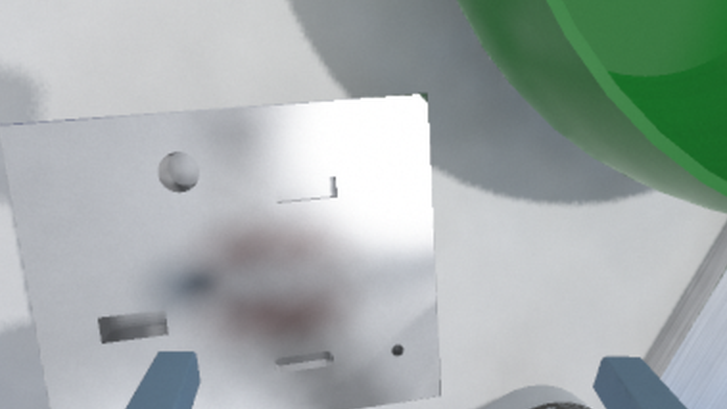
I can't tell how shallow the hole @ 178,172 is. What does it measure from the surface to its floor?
21 millimetres
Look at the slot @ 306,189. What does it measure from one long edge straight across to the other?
7 millimetres
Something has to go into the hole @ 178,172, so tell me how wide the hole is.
12 millimetres
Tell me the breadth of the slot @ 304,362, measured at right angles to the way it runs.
5 millimetres
